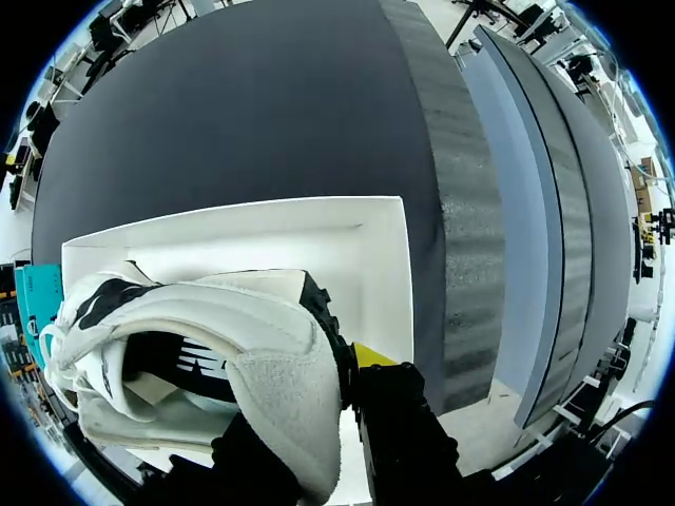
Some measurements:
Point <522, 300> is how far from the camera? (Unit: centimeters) 29.3 centimetres
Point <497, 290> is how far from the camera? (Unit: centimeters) 28.2 centimetres
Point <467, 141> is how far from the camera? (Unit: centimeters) 27.5 centimetres
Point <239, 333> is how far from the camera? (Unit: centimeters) 6.7 centimetres
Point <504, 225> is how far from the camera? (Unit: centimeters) 28.2 centimetres
